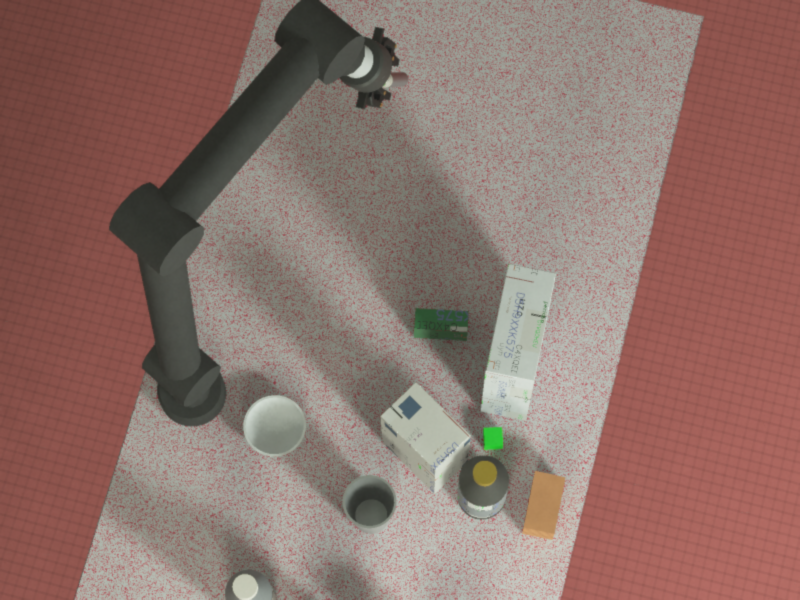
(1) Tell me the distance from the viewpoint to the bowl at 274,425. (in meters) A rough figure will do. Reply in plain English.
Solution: That's 2.7 m.
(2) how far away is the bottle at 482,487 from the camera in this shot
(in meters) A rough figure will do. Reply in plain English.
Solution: It's roughly 2.6 m from the lens.
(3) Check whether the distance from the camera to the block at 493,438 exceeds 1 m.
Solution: Yes
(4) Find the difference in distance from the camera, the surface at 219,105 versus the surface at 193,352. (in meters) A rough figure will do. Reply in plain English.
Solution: It's 1.3 m deeper.
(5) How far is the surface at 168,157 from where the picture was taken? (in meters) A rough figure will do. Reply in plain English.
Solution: Looks like 3.8 m.
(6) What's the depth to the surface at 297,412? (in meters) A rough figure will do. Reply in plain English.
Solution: 2.7 m, roughly.
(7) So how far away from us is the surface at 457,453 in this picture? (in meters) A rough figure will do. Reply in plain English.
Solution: I'd estimate 2.6 m.
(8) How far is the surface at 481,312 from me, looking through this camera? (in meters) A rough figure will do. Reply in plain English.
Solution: Maybe 2.8 m.
